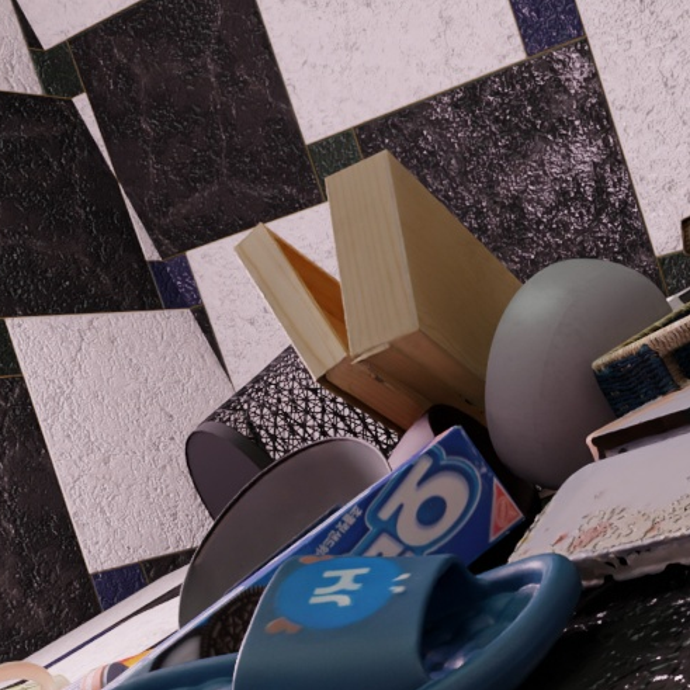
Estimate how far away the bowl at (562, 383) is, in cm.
72.3
